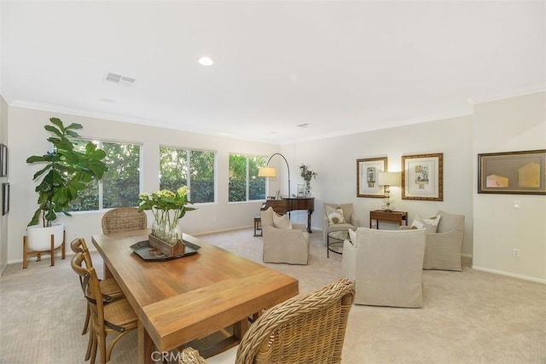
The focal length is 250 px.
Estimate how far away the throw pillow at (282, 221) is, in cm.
414.8
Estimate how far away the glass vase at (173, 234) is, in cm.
203.5
